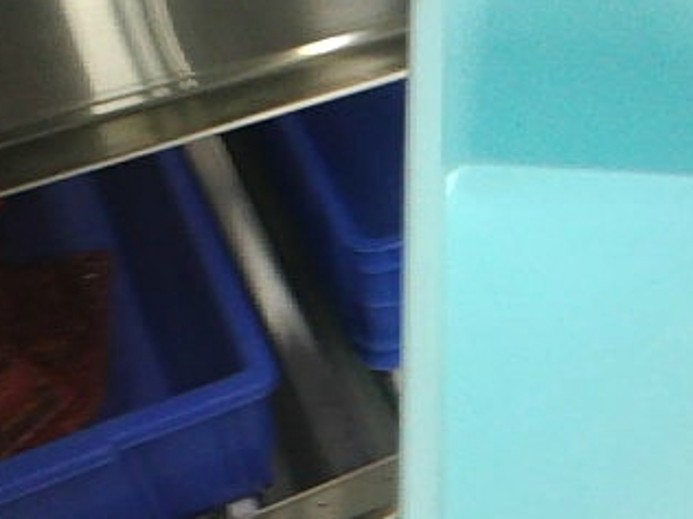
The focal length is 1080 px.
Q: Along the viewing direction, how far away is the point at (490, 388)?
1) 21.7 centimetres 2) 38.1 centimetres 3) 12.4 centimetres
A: 1
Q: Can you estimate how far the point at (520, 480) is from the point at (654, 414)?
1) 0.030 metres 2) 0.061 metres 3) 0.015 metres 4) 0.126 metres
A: 1
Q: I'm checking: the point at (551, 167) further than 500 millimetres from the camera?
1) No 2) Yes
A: 1
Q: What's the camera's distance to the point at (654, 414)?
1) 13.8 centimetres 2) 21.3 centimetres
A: 2
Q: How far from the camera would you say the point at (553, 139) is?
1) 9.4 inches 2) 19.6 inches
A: 1
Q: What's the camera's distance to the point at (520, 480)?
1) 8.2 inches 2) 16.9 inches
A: 1
